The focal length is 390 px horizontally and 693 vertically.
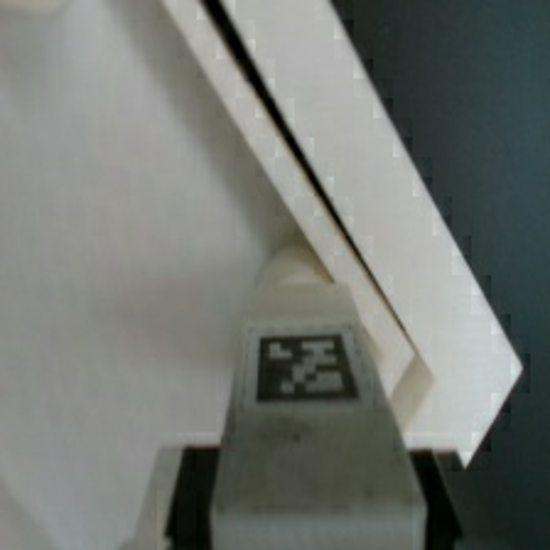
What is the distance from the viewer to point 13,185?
137mm

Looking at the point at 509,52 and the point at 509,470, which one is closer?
the point at 509,52

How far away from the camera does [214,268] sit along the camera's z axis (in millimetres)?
141

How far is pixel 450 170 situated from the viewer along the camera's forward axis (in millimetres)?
137

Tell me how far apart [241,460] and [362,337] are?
0.114 ft

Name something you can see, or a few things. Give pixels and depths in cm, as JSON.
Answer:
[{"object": "leg", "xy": [313, 369], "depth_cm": 7.7}]

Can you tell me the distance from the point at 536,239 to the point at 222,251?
11.3 cm

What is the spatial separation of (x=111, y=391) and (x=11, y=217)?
0.049m

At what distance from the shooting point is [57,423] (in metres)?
0.149

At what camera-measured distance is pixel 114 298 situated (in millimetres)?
142

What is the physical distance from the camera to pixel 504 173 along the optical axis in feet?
0.449

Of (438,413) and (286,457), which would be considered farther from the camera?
(438,413)

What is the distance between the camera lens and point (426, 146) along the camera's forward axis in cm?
13.6

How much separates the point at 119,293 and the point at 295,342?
8.5cm

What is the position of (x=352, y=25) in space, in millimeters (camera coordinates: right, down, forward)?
(25, -46, 130)

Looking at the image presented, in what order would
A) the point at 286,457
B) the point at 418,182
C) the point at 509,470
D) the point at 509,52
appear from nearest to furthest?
the point at 286,457, the point at 418,182, the point at 509,52, the point at 509,470

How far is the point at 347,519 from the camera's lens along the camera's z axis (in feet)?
0.187

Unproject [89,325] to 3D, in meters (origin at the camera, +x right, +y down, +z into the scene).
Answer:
(-0.070, 0.011, 0.144)
